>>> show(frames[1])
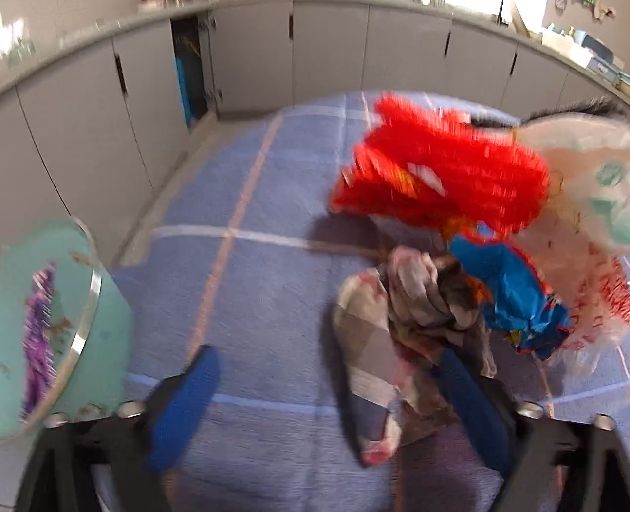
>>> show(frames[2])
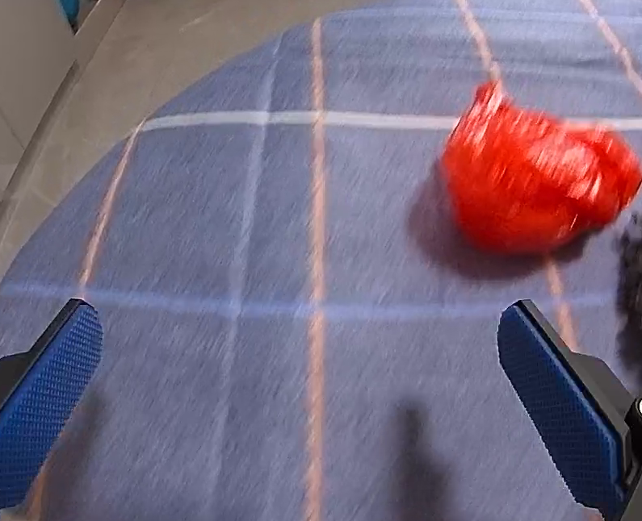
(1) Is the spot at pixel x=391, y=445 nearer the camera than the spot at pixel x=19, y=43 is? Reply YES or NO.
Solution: YES
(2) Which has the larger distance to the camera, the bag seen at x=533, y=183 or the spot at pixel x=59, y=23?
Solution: spot at pixel x=59, y=23
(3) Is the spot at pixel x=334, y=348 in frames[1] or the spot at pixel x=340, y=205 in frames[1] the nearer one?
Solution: spot at pixel x=334, y=348 in frames[1]
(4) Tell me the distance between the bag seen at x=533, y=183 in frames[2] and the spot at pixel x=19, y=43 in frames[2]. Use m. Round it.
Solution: 1.18
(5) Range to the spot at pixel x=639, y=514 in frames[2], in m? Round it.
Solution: 0.05
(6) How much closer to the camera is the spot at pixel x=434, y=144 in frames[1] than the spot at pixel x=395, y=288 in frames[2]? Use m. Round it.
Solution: 0.06
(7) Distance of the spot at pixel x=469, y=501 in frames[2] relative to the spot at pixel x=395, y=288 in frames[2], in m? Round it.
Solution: 0.08
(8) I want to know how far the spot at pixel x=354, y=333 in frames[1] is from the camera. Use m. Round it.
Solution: 0.11
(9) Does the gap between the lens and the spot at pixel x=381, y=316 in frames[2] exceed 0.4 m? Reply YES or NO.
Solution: NO
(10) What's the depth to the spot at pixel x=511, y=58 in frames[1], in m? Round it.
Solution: 1.15
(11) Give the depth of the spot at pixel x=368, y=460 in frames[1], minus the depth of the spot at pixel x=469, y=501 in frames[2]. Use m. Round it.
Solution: -0.05
